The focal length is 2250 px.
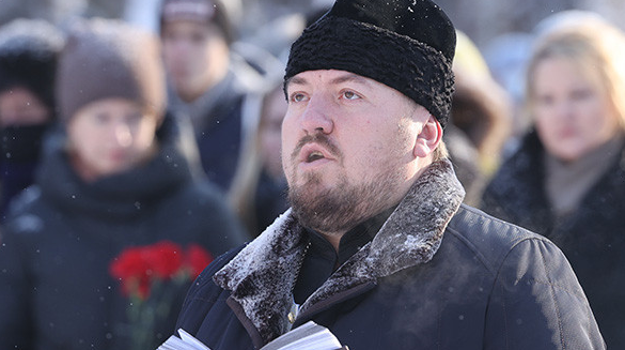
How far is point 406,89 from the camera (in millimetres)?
4368

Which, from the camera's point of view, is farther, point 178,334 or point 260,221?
point 260,221

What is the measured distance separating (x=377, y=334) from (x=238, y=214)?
5.32 metres

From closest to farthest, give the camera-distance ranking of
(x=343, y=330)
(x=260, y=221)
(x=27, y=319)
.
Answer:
(x=343, y=330)
(x=27, y=319)
(x=260, y=221)

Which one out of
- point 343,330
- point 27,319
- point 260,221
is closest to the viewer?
point 343,330

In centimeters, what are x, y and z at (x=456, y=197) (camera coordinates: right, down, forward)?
(28, 4, 432)

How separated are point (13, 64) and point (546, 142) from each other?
3580mm

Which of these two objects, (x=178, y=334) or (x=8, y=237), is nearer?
(x=178, y=334)

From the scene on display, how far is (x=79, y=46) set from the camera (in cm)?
920

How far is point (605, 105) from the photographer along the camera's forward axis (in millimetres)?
7720

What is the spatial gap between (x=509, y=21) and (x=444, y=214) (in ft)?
123

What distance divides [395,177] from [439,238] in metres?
0.24

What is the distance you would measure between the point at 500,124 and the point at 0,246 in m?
3.13

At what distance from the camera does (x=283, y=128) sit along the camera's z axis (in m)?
4.49

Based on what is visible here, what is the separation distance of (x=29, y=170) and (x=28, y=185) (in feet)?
0.28

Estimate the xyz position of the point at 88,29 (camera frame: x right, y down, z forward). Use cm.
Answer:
(-94, -61, 945)

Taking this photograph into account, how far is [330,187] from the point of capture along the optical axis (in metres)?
4.31

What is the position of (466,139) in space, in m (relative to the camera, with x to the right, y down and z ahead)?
(0.70, -0.16, 10.32)

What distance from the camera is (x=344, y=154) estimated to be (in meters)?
4.29

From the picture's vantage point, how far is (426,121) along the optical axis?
452cm

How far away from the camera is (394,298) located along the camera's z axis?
4.15m

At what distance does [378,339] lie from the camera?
4093mm

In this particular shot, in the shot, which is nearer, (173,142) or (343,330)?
(343,330)
